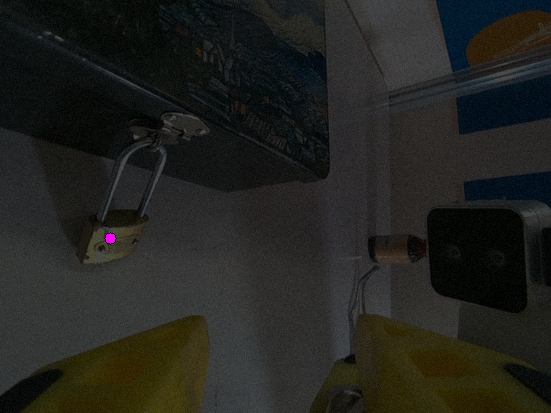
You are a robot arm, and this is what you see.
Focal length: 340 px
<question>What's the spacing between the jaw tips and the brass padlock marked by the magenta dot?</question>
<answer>The gap between the jaw tips and the brass padlock marked by the magenta dot is about 11 cm.</answer>
